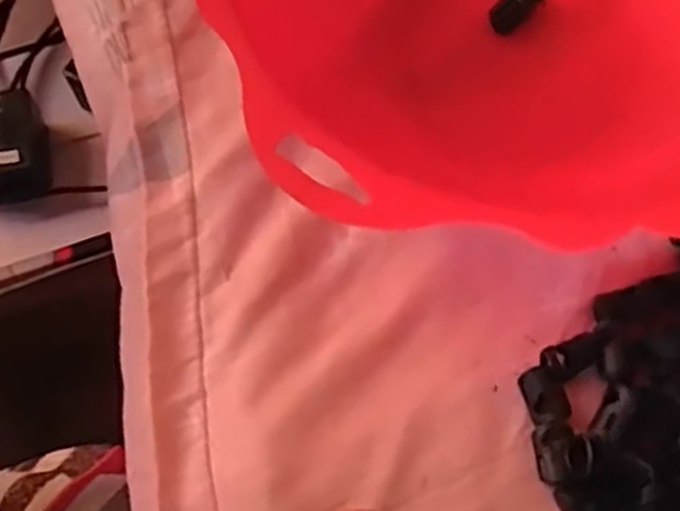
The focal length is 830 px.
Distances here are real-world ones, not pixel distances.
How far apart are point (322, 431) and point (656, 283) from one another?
0.135 m

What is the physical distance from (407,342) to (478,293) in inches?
1.34

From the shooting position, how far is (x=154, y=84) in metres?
0.358

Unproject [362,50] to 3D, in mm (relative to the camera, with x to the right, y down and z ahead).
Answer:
(10, -85, 350)

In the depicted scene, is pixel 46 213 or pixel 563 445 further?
pixel 46 213

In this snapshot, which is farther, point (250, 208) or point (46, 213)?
point (46, 213)

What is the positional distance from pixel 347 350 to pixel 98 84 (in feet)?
0.545

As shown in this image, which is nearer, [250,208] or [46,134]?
[250,208]

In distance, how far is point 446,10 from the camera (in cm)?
36.5

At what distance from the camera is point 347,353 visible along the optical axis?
30.4 cm

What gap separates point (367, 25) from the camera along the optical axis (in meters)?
0.353

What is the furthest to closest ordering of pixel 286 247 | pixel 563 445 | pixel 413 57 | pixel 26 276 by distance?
pixel 26 276
pixel 413 57
pixel 286 247
pixel 563 445

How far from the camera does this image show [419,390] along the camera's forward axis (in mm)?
295

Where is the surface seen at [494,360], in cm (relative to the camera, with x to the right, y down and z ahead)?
(5.6, 3.8, 30.0)

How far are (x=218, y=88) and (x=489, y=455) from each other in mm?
186

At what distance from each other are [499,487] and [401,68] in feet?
0.577

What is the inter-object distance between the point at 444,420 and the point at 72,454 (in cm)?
24.3

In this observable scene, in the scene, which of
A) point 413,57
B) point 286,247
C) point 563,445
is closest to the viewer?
point 563,445

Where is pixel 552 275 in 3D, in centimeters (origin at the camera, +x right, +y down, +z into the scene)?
(8.2, 0.8, 31.7)

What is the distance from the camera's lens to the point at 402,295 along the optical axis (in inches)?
12.41

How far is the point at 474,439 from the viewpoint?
11.29 inches

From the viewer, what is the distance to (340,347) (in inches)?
12.03

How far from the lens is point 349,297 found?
12.49 inches
